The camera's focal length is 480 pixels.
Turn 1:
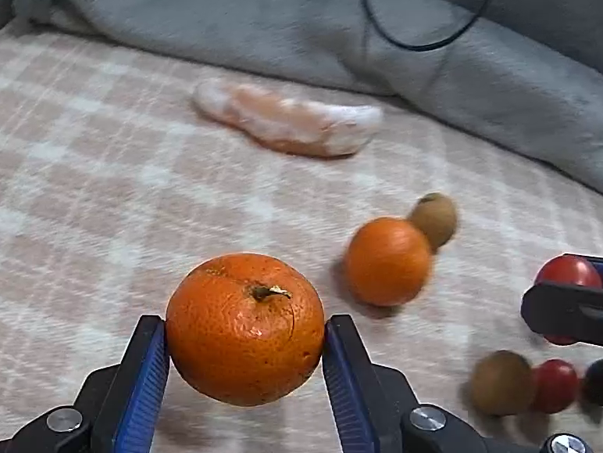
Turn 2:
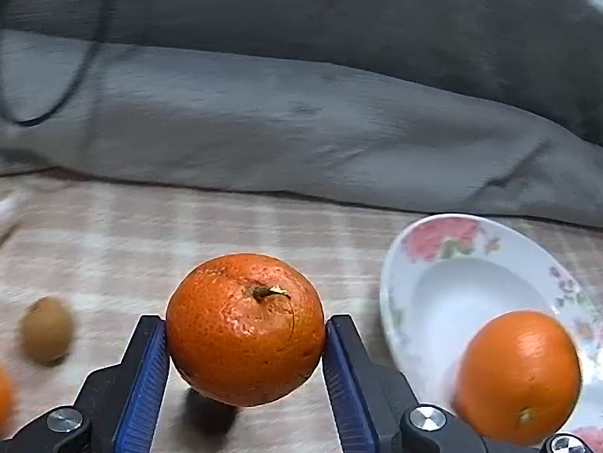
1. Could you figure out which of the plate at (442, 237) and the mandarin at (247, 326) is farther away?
The plate.
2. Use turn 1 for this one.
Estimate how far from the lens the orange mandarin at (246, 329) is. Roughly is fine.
4 inches.
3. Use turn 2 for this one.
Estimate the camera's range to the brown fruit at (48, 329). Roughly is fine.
7 inches.
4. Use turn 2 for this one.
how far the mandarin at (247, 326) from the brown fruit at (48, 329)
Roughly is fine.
5 inches.
